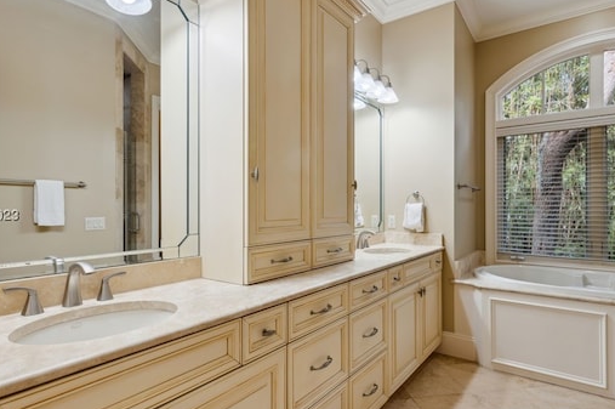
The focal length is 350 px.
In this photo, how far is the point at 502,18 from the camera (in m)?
3.16

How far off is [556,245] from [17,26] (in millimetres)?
3789

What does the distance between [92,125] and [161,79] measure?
1.23 feet

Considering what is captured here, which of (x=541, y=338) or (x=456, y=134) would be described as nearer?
(x=541, y=338)

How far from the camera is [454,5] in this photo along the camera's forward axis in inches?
110

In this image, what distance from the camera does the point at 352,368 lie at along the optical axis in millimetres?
1686

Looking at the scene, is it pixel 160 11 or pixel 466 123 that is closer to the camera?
pixel 160 11

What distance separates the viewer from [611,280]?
2.75 m

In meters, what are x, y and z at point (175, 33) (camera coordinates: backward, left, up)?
(-1.65, 0.60, 0.78)

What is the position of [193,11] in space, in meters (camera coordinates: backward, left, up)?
(-1.70, 0.53, 0.90)

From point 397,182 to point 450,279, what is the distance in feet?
3.02

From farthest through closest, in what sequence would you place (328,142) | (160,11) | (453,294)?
1. (453,294)
2. (328,142)
3. (160,11)

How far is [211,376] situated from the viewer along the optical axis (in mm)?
1050

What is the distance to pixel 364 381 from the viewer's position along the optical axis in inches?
70.5

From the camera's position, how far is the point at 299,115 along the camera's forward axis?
177 centimetres

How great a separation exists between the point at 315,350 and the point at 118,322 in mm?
760

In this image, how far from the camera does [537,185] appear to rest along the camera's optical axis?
3151mm

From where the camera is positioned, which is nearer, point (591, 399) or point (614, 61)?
point (591, 399)

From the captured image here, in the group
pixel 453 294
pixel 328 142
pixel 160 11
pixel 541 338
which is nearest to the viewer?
pixel 160 11

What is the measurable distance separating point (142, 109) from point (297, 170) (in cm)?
73

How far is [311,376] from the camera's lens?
1442 millimetres

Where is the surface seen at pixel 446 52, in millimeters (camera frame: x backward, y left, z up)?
(-2847, -1123, 1215)

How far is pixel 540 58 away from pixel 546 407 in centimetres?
278
